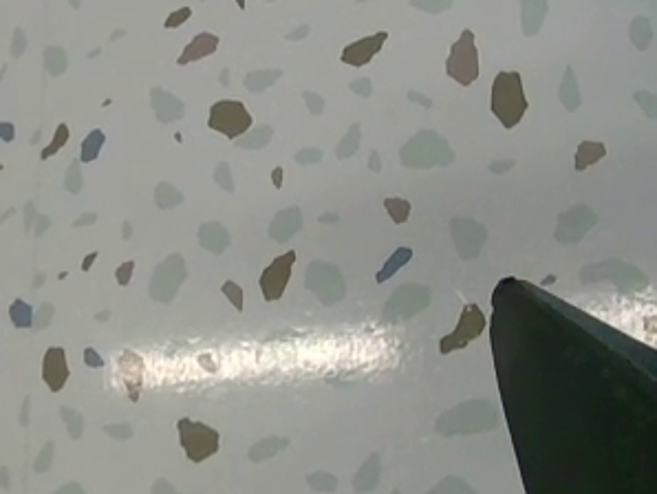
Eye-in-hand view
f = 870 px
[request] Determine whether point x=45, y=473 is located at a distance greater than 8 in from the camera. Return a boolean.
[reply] True
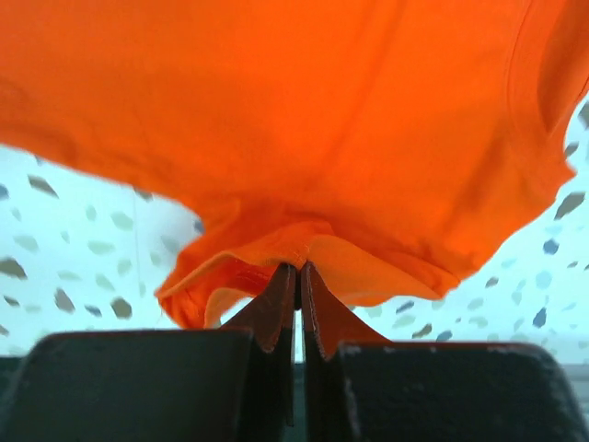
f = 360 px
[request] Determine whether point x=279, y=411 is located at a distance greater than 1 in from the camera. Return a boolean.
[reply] True
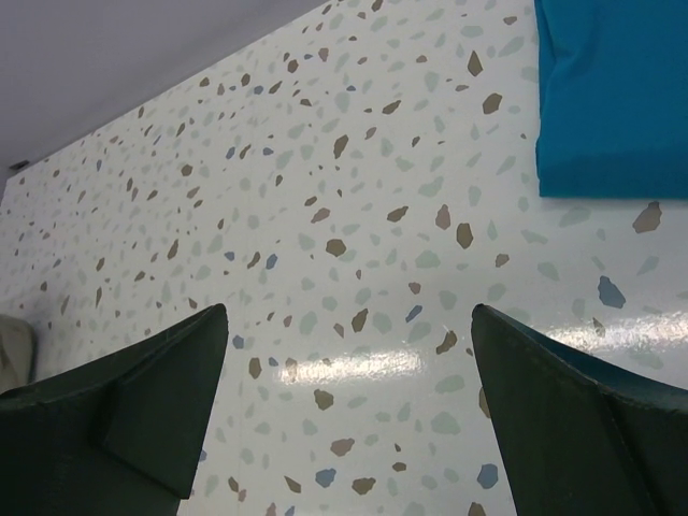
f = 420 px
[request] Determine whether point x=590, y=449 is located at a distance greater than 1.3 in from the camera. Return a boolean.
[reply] True
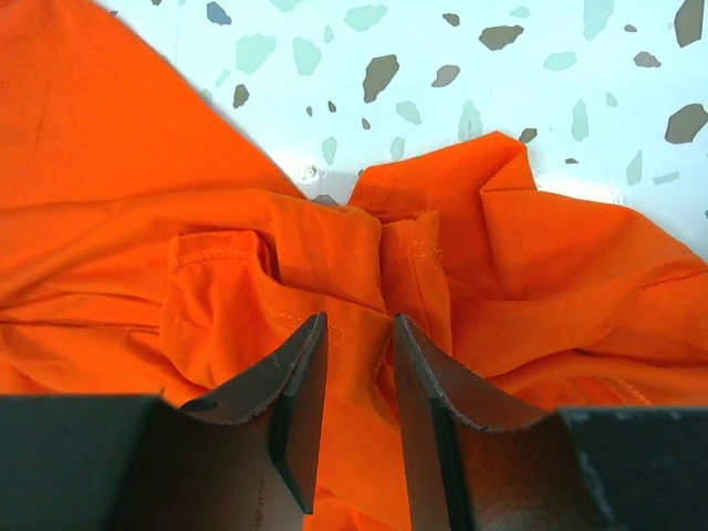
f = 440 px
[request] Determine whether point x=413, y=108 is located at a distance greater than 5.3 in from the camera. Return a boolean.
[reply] True
